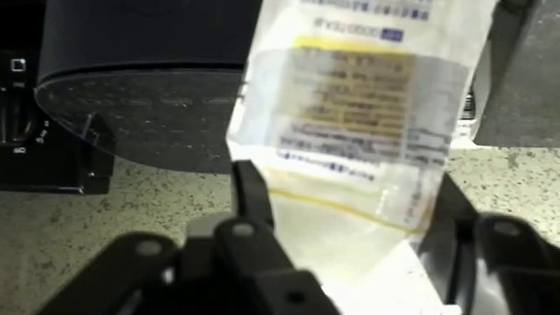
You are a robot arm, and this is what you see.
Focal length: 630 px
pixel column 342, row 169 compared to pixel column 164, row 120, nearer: pixel column 342, row 169
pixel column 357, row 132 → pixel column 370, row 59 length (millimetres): 19
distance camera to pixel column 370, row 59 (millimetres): 161
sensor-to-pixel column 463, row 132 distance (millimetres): 635
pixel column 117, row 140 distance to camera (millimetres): 563
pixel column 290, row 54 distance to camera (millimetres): 167
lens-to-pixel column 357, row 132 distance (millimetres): 162
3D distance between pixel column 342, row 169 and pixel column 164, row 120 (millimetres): 356
